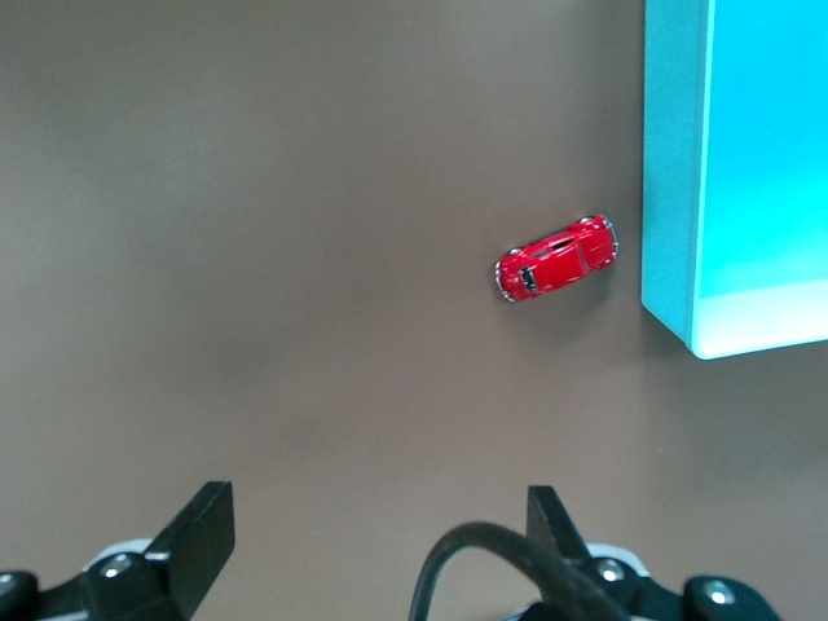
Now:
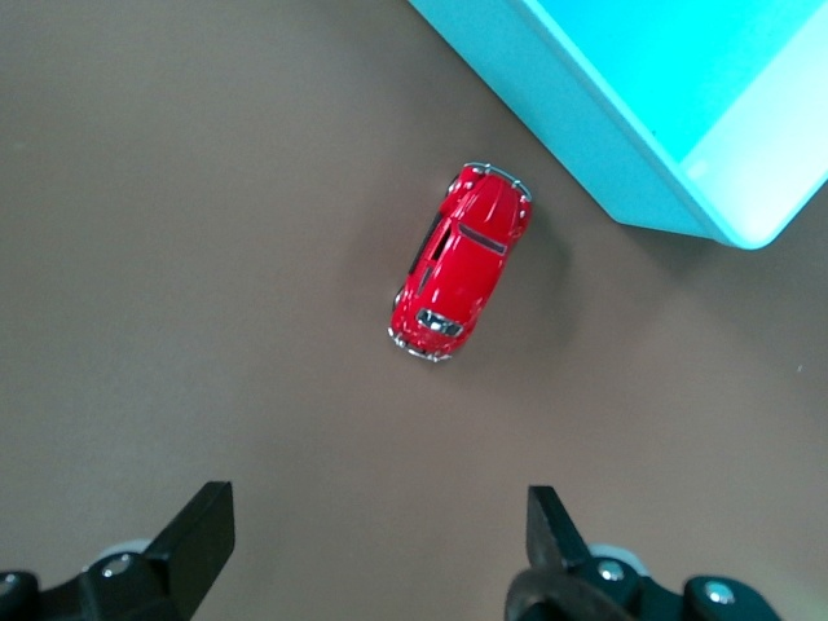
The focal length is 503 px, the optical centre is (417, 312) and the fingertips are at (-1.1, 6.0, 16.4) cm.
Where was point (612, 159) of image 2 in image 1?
[673, 270]
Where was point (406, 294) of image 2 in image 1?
[522, 253]
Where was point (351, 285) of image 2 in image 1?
[494, 226]
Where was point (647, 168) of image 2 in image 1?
[684, 287]
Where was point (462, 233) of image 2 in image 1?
[576, 247]
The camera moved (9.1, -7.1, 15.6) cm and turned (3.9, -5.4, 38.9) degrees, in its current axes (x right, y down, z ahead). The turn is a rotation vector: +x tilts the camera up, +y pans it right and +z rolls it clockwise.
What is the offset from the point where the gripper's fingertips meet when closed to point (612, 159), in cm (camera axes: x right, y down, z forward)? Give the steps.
In image 1: (673, 270)
Lens distortion: small
With the camera's turn undone = (673, 270) rotated by (-3.9, 5.4, -38.9) degrees = (651, 129)
Parallax in x = 651 - 612 = 39 px
Pixels from centre = 651 - 417 = 234 px
Depth = (focal length * move right - pixels from centre * move ahead) / parallax = (503 * 9.1 - 234 * 15.6) / 39 = (4577.3 - 3650.4) / 39 = 926.9 / 39 = 23.8 cm
Right of the camera = (x - centre x) * depth / focal length = (612 - 417) * 23.8 / 503 = 9.2 cm
Down from the camera = (y - centre y) * depth / focal length = (159 - 312) * 23.8 / 503 = -7.2 cm
Offset = (right, down, depth) - fingertips = (9.2, -7.2, 23.8) - (-1.1, 6.0, 16.4) = (10.3, -13.2, 7.4) cm
Between the fingers? no
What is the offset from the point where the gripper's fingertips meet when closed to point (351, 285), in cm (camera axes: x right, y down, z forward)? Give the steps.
In image 1: (494, 226)
Lens distortion: small
With the camera's turn undone = (494, 226) rotated by (-3.9, 5.4, -38.9) degrees = (478, 213)
Parallax in x = 478 - 351 = 127 px
Pixels from centre = 478 - 417 = 61 px
Depth = (focal length * move right - pixels from centre * move ahead) / parallax = (503 * 9.1 - 61 * 15.6) / 127 = (4577.3 - 951.6) / 127 = 3625.7 / 127 = 28.5 cm
Right of the camera = (x - centre x) * depth / focal length = (351 - 417) * 28.5 / 503 = -3.7 cm
Down from the camera = (y - centre y) * depth / focal length = (285 - 312) * 28.5 / 503 = -1.5 cm
Offset = (right, down, depth) - fingertips = (-3.7, -1.5, 28.5) - (-1.1, 6.0, 16.4) = (-2.6, -7.5, 12.1) cm
Between the fingers? no
